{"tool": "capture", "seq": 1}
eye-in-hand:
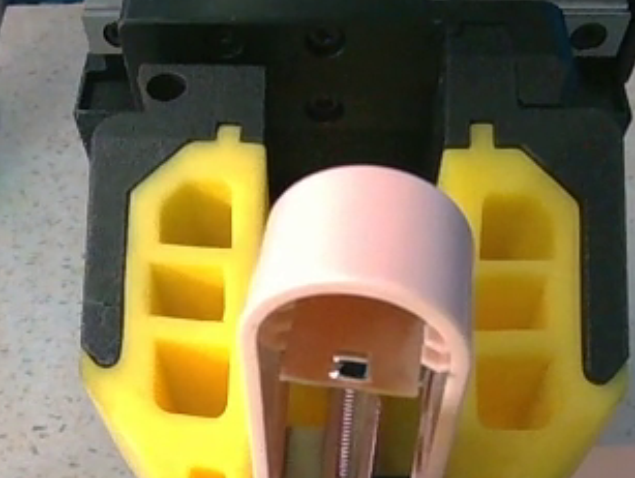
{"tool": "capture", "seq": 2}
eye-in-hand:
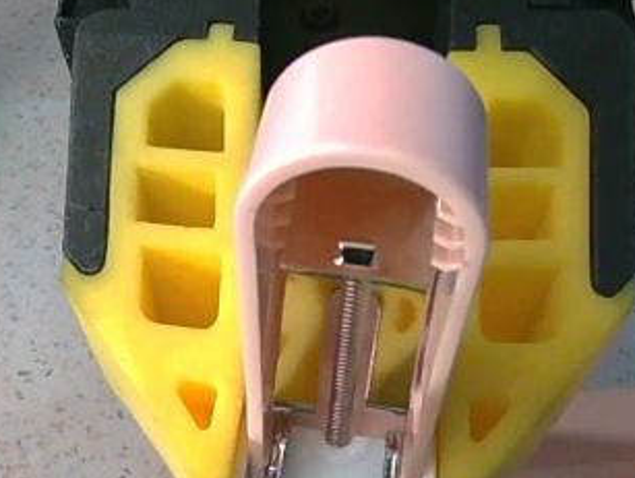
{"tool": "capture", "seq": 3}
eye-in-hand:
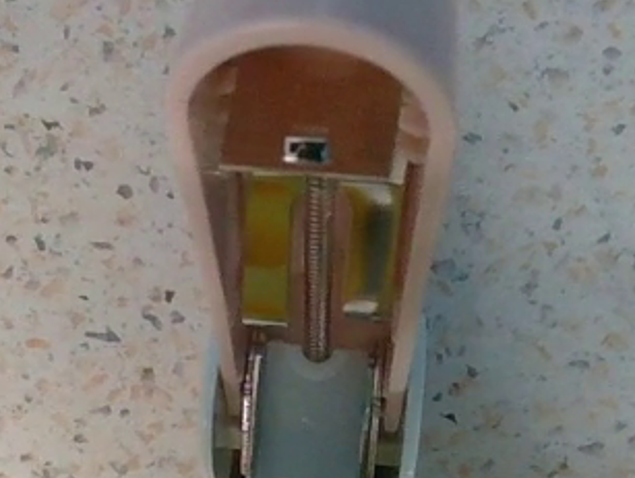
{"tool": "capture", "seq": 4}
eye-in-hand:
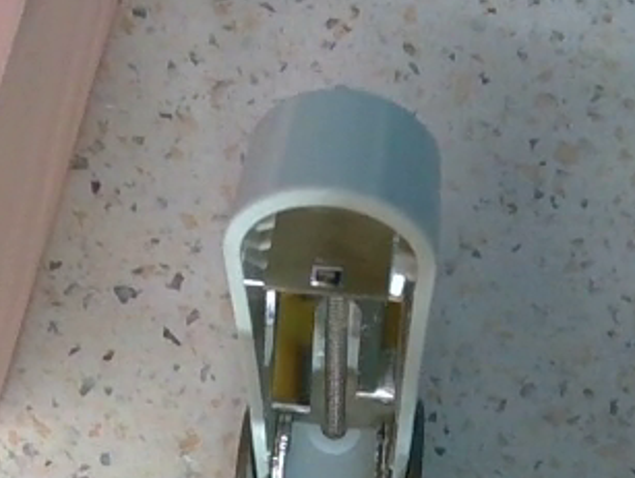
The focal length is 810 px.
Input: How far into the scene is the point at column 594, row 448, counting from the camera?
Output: 13.7 cm
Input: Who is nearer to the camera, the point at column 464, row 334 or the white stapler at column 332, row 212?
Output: the white stapler at column 332, row 212
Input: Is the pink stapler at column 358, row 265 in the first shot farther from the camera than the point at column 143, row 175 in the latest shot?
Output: no
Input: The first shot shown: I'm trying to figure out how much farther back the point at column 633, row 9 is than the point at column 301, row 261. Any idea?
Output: 6.8 cm
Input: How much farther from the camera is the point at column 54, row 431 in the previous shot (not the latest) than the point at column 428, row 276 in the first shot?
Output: 5.3 cm
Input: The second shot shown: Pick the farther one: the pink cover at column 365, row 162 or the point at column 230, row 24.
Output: the point at column 230, row 24
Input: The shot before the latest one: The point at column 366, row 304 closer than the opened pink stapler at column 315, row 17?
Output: no
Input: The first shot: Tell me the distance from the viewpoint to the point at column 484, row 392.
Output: 11.5 cm
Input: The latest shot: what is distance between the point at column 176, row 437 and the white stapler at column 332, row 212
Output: 7.6 cm
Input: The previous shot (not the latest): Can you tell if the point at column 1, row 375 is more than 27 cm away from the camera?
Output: no
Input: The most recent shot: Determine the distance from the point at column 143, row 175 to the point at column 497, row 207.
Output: 6.5 cm
